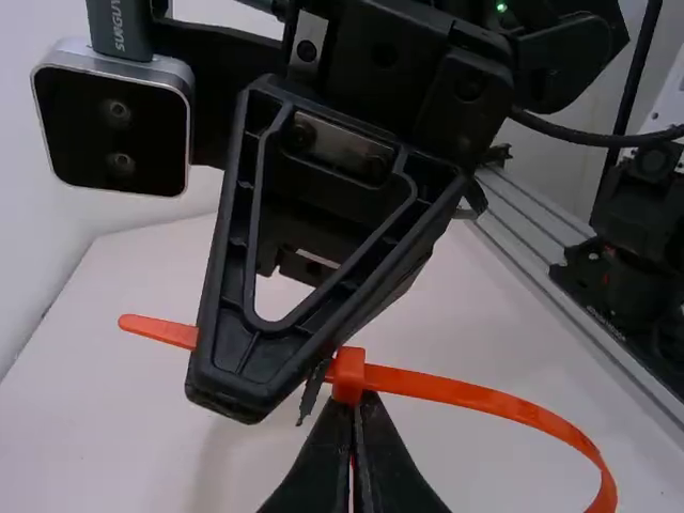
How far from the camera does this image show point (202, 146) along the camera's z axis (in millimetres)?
154

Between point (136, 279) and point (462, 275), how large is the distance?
50.8cm

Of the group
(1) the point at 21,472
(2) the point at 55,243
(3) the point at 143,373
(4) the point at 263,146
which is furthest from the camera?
(2) the point at 55,243

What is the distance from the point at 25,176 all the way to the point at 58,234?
0.106 m

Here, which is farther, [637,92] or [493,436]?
[637,92]

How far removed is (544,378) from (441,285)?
0.183m

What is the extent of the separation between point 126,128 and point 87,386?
1.509 ft

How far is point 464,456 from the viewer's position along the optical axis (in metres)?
0.356

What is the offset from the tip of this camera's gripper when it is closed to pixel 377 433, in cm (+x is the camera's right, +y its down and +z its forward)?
(0.4, -0.5, -2.4)

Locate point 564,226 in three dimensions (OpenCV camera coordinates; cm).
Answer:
(29.6, -4.8, 57.5)

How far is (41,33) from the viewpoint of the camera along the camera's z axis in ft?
2.074

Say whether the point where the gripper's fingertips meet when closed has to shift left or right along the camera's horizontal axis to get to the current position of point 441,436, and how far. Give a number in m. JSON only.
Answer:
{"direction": "right", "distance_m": 0.081}

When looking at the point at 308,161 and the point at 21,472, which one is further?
the point at 21,472

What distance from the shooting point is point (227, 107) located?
14.6 centimetres

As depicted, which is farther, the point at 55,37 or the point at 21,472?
the point at 55,37

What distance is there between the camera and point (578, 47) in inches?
7.18

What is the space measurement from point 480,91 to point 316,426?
0.294 feet

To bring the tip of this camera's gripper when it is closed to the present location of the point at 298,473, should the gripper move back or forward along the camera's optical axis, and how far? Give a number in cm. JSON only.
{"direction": "back", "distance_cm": 3.5}

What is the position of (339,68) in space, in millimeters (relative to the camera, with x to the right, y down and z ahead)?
(-3, -55, 118)

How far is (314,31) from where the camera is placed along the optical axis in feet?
0.387

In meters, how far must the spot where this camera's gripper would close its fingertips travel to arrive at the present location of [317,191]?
0.060

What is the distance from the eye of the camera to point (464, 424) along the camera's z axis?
1.253ft

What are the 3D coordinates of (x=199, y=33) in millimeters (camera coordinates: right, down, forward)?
(-48, -72, 132)

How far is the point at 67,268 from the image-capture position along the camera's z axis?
71.9cm

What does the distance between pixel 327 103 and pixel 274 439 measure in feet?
1.153

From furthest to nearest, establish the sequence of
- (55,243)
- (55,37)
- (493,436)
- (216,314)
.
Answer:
(55,243) → (55,37) → (493,436) → (216,314)

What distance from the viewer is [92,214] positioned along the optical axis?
809mm
